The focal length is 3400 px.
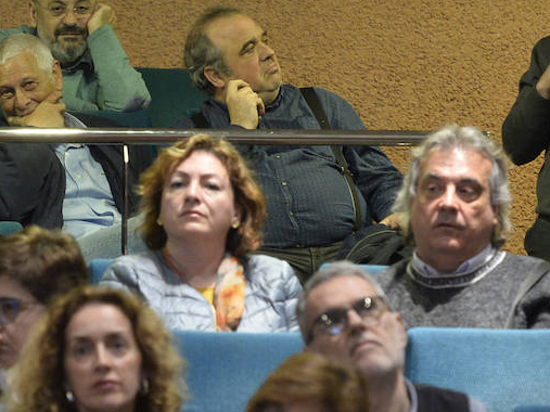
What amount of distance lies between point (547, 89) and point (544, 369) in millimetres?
1756

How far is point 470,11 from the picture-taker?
10.8 metres

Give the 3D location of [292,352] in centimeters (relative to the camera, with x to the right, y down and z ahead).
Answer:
(3, 25, 581)

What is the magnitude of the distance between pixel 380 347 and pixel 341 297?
19cm

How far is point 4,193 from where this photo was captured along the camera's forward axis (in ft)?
23.4

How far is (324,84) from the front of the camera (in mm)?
10759

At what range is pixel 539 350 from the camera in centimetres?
586

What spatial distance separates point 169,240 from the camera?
631cm

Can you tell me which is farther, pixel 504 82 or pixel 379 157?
pixel 504 82

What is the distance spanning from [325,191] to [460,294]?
115cm

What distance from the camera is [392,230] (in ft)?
23.5

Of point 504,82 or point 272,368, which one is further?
point 504,82

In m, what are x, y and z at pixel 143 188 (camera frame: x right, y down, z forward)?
(-0.25, -0.03, 6.38)

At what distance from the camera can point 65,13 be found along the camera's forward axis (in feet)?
28.5

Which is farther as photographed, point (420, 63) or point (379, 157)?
point (420, 63)

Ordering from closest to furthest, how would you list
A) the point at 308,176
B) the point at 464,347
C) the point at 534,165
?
the point at 464,347 < the point at 308,176 < the point at 534,165

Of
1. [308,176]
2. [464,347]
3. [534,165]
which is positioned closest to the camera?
[464,347]

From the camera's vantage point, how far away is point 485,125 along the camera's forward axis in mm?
10737

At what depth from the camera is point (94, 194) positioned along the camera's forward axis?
22.7 ft

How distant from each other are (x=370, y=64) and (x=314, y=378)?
21.1 ft

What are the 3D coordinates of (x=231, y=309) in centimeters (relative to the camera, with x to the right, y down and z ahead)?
(-8, 19, 627)

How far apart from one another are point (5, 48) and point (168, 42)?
117 inches

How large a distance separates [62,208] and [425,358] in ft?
4.68
